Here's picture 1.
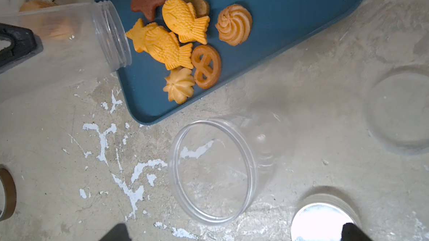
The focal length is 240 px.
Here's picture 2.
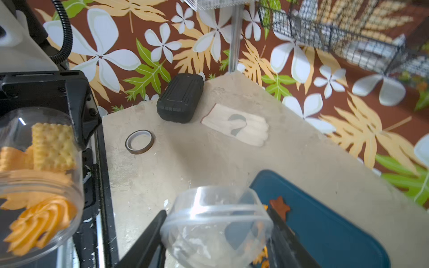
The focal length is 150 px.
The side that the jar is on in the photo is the left.
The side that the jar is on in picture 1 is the left.
